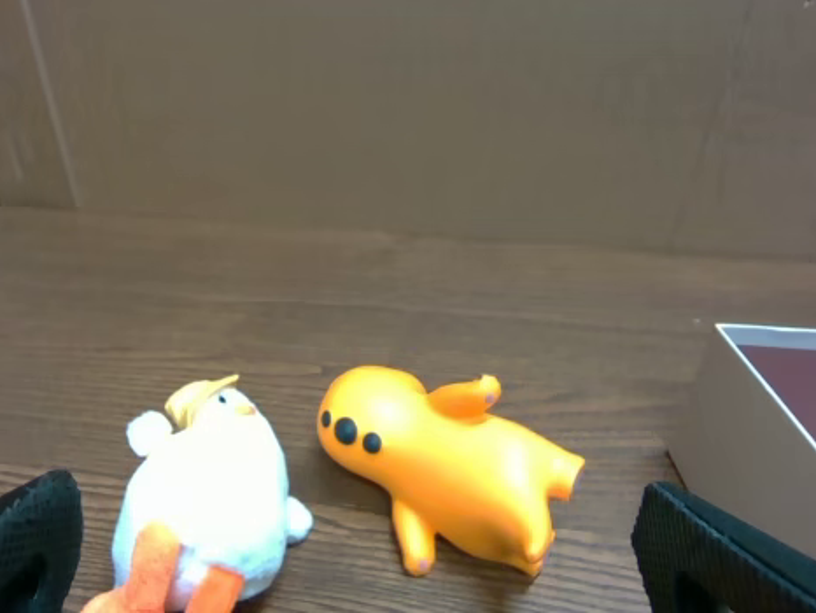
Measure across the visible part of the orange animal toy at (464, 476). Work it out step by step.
Actual size ≈ 11.5 cm
Endpoints: (339, 465), (575, 486)
Size in pixels = √((575 - 339)² + (486 - 465)²) = 237 px
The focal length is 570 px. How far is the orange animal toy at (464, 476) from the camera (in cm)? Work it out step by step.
Distance from the camera = focal length × actual size / size in pixels = 570 × 11.5 / 237 = 27.7 cm
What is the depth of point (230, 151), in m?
0.607
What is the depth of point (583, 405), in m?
0.381
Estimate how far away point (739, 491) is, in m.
0.269
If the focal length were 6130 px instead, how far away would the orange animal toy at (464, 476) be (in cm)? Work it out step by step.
Distance from the camera = focal length × actual size / size in pixels = 6130 × 11.5 / 237 = 297.4 cm
